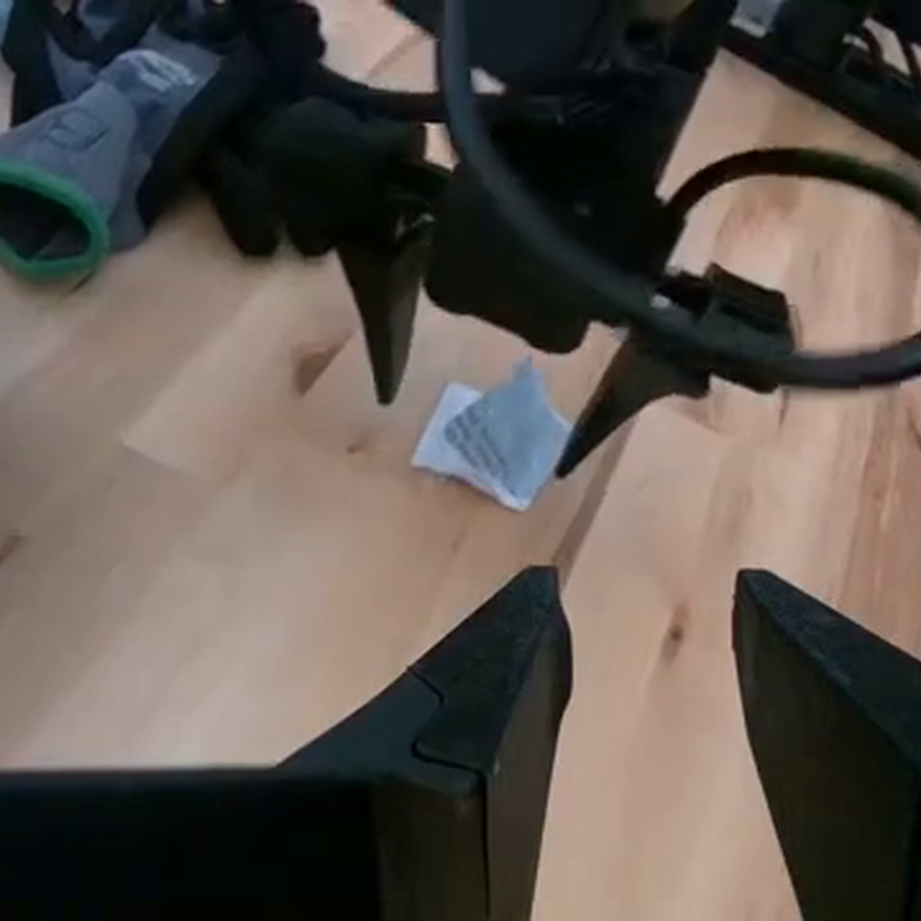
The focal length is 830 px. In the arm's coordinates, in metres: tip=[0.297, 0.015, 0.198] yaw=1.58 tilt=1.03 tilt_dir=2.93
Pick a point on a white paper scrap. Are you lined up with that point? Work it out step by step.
White paper scrap: at (492, 438)
Where the gripper would land if lowered straight down: (392, 888)
Offset right in the picture ≈ 0.017 m
Offset up in the picture ≈ 0.174 m
Picture right, in the arm's axes = (cos(yaw), sin(yaw)) = (cos(1.58), sin(1.58)) = (-0.009, 1.000)
Picture up, in the arm's axes = (-sin(yaw), cos(yaw)) = (-1.000, -0.009)
Move = offset right × picture right + offset up × picture up = 0.017 × (-0.009, 1.000) + 0.174 × (-1.000, -0.009) = (-0.174, 0.015) m
Target = tip + move = (0.297, 0.015) + (-0.174, 0.015) = (0.123, 0.030) m
Distance to move = √((-0.174)² + 0.015²) = 0.175 m
Lined up (within 0.02 m)? 0.175 ≥ 0.02, so no
